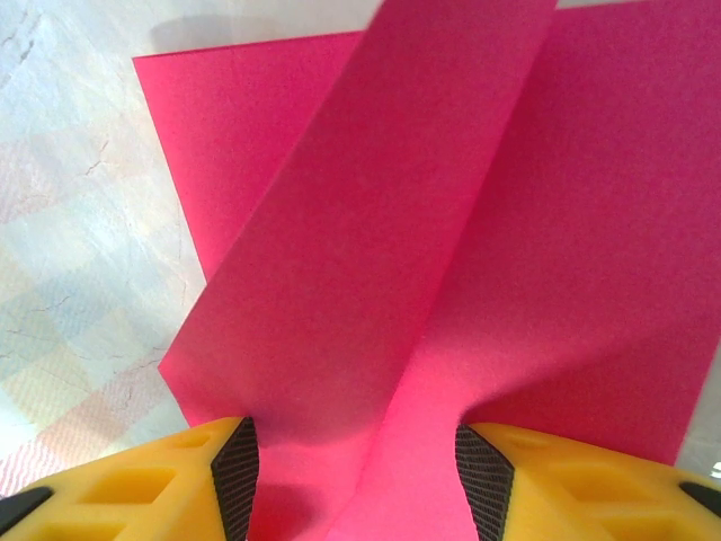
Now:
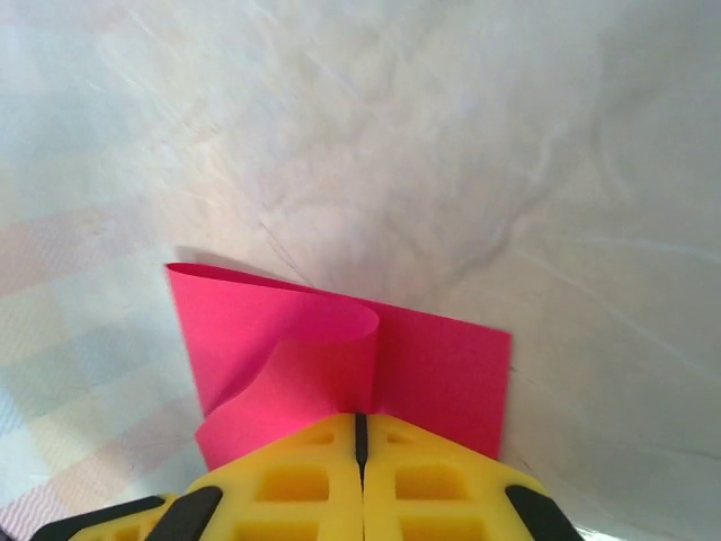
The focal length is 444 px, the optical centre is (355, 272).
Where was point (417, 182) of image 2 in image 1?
out of view
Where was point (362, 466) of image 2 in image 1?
on the gripper
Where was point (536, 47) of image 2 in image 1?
out of view
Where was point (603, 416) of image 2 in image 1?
out of view
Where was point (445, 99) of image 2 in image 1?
out of view
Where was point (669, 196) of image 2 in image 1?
out of view
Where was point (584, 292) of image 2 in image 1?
out of view
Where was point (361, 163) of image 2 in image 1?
out of view
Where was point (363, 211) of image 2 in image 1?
out of view
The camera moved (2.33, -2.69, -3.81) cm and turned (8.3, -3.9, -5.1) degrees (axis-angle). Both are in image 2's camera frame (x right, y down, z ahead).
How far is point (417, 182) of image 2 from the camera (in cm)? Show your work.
Same point in image 1: out of view, so can't triangulate
Depth by eye ~ 7.7 cm
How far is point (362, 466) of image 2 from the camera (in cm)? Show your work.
Same point in image 1: it moves with the camera, so can't triangulate
Depth by eye ~ 6.9 cm
